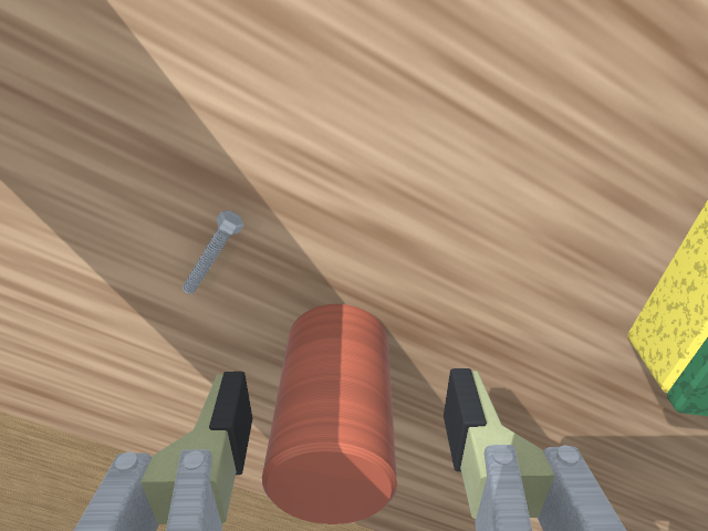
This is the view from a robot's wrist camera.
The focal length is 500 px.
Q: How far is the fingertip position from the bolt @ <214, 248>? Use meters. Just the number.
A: 0.056
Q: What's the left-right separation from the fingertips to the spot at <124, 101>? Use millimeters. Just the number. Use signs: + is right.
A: -54
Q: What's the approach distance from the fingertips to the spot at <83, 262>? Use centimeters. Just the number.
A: 2.7
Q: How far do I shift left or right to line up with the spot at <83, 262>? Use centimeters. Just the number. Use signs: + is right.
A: -7.9
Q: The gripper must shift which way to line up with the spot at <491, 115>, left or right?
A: right
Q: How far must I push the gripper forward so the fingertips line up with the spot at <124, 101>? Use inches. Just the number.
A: 1.1
